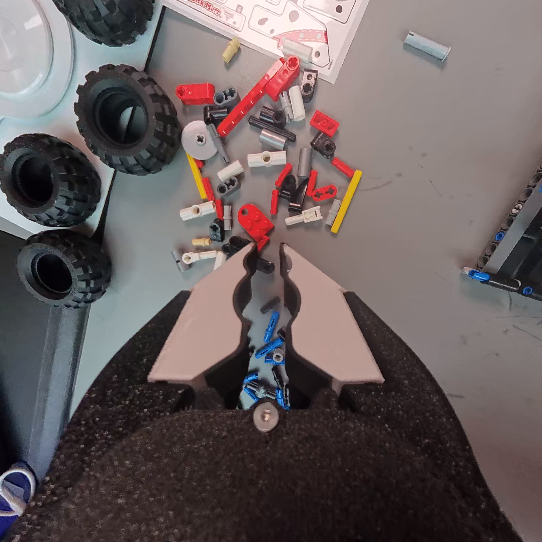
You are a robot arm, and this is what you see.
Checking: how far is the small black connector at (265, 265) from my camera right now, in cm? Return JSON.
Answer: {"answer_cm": 15.2}
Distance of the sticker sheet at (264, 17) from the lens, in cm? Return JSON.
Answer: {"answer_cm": 13.3}
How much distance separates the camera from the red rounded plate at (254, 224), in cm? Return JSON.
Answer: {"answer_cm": 15.2}
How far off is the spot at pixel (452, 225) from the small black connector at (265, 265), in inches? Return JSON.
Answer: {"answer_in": 4.7}
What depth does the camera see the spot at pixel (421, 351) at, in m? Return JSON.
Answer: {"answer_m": 0.157}
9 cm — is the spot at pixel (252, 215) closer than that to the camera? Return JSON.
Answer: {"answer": false}
